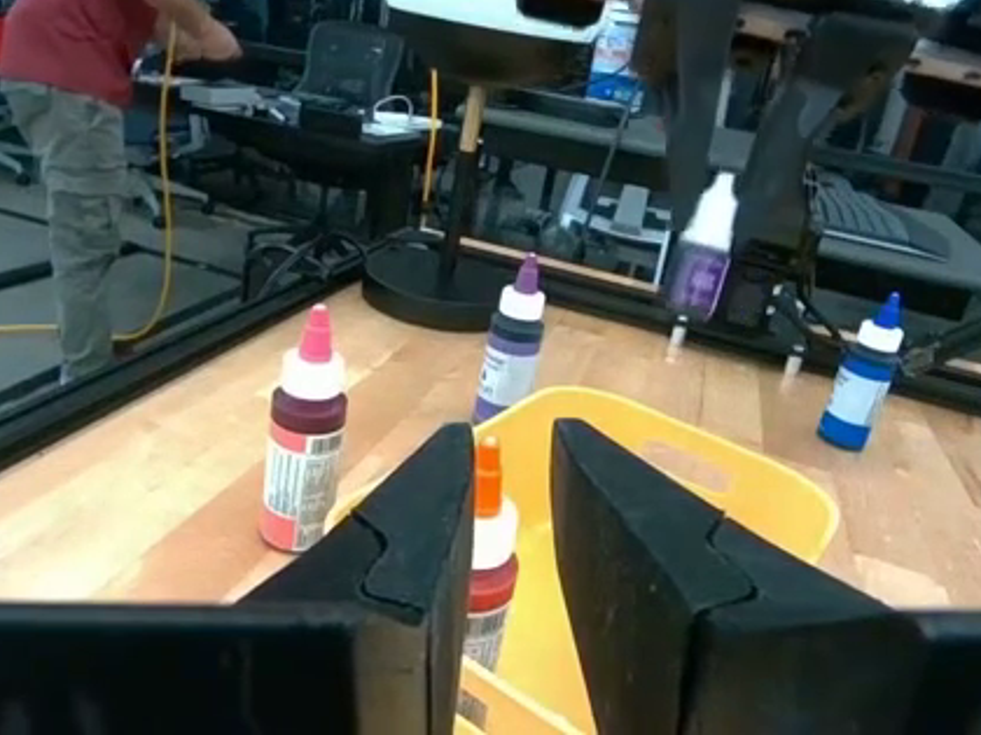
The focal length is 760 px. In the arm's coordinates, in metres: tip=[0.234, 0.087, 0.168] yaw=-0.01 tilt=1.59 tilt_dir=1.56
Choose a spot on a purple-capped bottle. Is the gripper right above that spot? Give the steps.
Purple-capped bottle: at (704, 248)
Where the gripper would land: below the picture
Error right in the picture: about 0.074 m
Error up in the picture: about 0.151 m
Picture right, in the arm's axes = (cos(yaw), sin(yaw)) = (cos(-0.01), sin(-0.01)) = (1.000, -0.010)
Picture up, in the arm's axes = (-sin(yaw), cos(yaw)) = (0.010, 1.000)
Move = error right * picture right + error up * picture up = 0.074 * (1.000, -0.010) + 0.151 * (0.010, 1.000) = (0.076, 0.150) m
New position = tip + move = (0.234, 0.087) + (0.076, 0.150) = (0.310, 0.237) m
Length of the move = sqrt(0.076^2 + 0.150^2) = 0.168 m
Lined up (within 0.02 m)? 0.168 >= 0.02, so no
